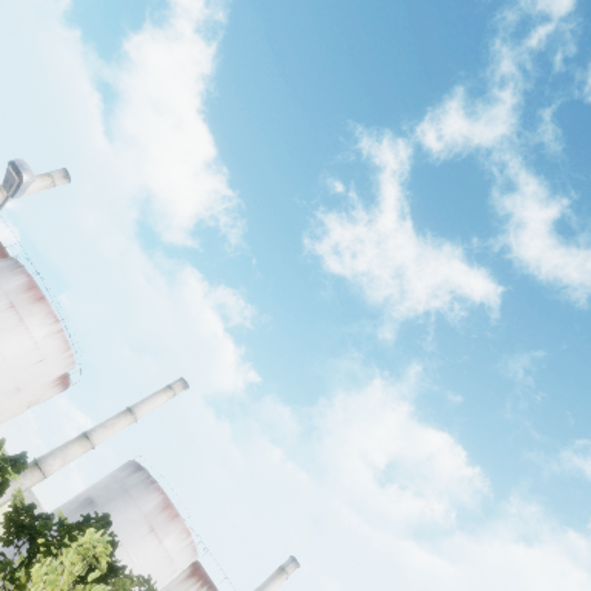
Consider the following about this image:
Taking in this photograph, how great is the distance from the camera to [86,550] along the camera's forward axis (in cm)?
2070

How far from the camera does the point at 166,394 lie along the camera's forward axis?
2087 inches

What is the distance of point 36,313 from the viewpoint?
1880 inches

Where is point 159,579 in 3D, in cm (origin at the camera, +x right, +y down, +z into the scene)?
(-1353, 2844, 4702)

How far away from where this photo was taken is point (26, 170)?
10054mm

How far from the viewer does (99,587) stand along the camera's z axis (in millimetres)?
20882

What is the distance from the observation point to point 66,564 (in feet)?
64.6

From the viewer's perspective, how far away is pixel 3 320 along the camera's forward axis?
46.2 m

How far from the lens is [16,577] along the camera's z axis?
2073 cm

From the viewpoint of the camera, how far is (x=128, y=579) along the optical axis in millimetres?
21485

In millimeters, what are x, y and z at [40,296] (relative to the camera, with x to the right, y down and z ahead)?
(-24422, 435, 48355)

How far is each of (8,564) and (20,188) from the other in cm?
1836

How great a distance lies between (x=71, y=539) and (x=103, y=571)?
2906mm

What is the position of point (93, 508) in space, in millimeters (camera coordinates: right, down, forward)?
(-19661, 20993, 46878)
